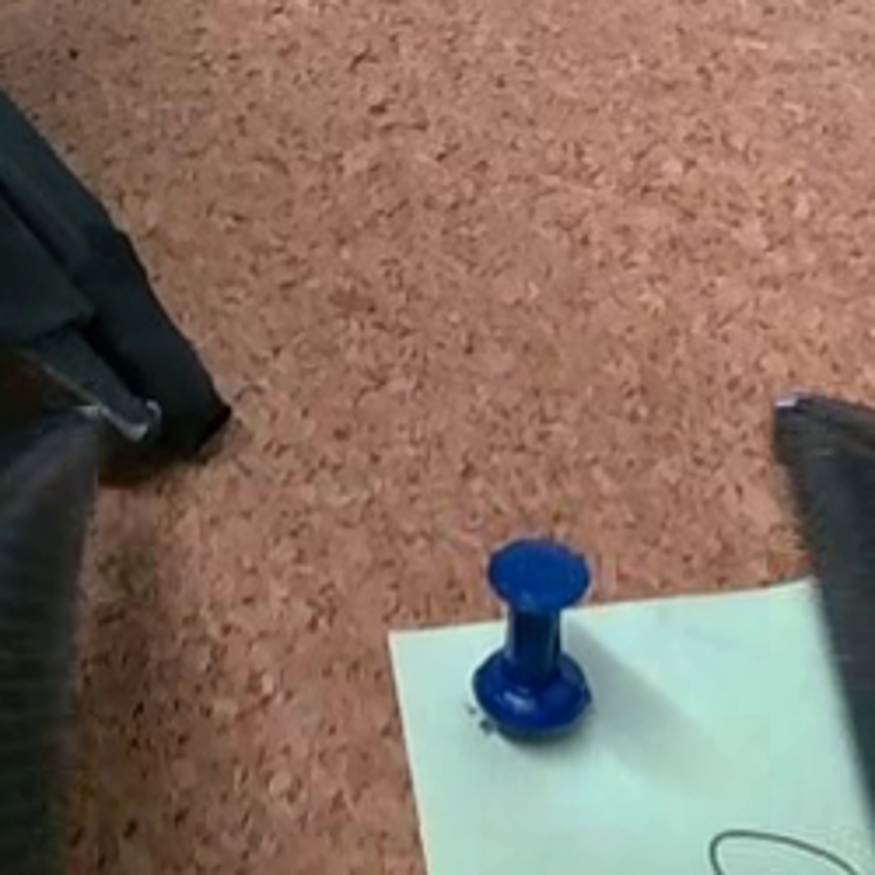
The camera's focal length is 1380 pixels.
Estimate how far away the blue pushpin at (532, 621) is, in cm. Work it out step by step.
Actual span ≈ 1.4 cm
Edge pixels: (532, 540), (532, 740)
Span in the image = 740 − 540 = 200 px
Distance from the camera = focal length × actual span / span in the image = 1380 × 1.4 / 200 = 9.7 cm
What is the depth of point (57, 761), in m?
0.093
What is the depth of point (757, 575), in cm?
10.6
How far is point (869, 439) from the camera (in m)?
0.095
